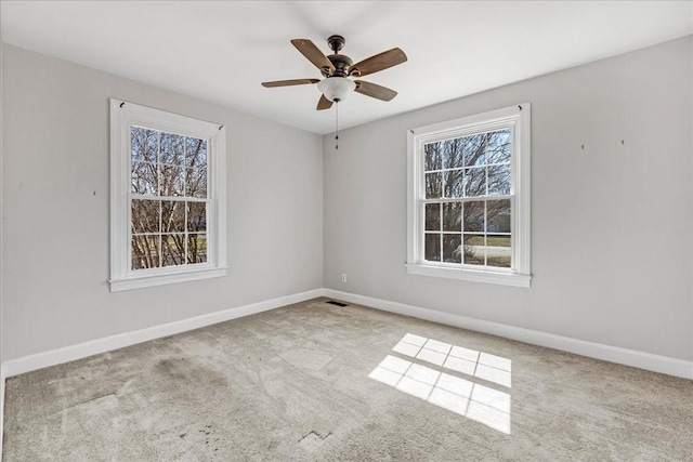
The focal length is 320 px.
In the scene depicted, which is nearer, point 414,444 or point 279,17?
point 414,444

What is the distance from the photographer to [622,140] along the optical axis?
2764mm

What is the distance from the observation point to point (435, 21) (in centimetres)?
231

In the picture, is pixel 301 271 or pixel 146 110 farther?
pixel 301 271

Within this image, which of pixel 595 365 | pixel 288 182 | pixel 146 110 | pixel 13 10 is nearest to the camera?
pixel 13 10

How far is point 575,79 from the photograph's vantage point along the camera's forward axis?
296cm

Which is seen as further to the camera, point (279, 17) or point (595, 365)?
point (595, 365)

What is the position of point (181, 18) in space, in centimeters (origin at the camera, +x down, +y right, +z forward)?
(-150, -117, 228)

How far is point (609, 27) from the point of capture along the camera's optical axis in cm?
238

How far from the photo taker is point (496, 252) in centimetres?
357

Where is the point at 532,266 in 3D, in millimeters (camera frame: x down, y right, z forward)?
(360, 1873, 3254)

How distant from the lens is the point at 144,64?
9.57ft

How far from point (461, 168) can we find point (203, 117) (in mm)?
3107

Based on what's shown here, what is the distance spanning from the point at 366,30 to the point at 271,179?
2.56 meters

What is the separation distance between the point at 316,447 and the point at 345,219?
347cm

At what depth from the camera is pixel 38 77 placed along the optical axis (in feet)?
8.93

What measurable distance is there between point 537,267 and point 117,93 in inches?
176

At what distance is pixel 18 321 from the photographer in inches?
104

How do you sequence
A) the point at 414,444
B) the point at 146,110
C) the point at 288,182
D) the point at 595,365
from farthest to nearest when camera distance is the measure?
the point at 288,182, the point at 146,110, the point at 595,365, the point at 414,444

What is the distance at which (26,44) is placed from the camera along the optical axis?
260cm

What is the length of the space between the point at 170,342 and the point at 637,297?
431 cm

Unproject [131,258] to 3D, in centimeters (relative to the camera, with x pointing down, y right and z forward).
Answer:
(27, -218, 327)

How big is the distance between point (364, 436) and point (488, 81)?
131 inches
